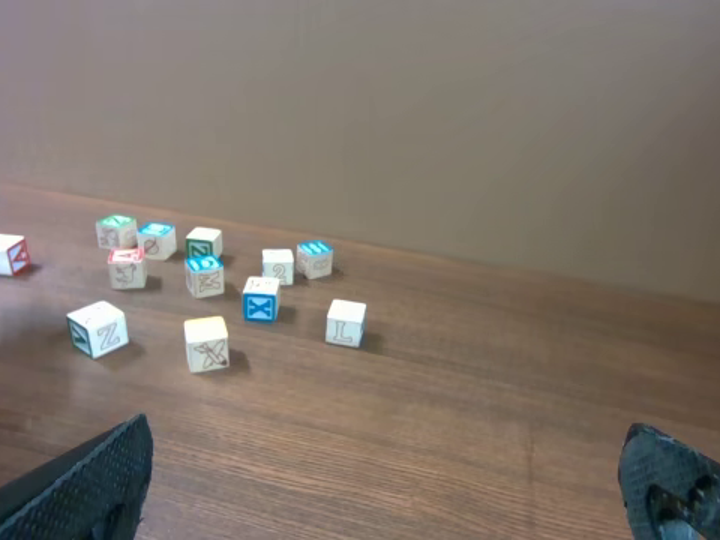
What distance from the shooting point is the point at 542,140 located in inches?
21.54

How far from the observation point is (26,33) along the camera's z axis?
0.619m

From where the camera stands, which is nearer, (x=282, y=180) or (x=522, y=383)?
(x=522, y=383)

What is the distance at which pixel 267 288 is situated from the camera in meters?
0.453

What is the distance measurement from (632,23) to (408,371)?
42.2cm

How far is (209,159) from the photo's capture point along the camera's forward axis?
2.108 feet

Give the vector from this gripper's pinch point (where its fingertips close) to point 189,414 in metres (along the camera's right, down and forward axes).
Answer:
(-0.123, 0.066, 0.249)

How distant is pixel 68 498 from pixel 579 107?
576 mm

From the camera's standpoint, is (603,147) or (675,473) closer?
(675,473)

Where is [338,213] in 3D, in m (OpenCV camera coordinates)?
(-0.027, -0.073, 0.638)

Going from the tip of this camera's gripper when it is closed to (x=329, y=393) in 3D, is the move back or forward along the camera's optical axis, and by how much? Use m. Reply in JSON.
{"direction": "forward", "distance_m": 0.280}

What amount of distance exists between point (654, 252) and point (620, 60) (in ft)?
0.759

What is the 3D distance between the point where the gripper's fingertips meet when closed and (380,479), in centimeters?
23.5

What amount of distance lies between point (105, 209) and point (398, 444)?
0.529 meters

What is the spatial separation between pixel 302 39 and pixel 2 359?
1.397 feet

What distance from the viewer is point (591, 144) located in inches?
21.16

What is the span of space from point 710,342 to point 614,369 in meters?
0.149

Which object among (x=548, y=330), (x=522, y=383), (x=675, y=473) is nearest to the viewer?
(x=675, y=473)

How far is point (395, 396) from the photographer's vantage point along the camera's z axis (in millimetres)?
379

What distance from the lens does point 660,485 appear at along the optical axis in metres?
0.078

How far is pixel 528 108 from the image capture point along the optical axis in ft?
1.760

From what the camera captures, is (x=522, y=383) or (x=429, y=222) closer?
(x=522, y=383)

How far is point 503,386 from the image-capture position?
402 mm

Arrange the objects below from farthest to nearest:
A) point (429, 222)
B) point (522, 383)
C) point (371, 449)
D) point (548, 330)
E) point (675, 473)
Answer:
point (429, 222), point (548, 330), point (522, 383), point (371, 449), point (675, 473)

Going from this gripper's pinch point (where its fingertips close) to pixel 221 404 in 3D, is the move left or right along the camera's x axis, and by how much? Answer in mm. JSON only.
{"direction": "left", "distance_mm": 104}

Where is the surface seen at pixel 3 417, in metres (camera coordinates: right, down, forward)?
(-0.232, 0.096, 0.328)

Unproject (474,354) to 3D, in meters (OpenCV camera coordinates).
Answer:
(0.105, 0.077, 0.438)
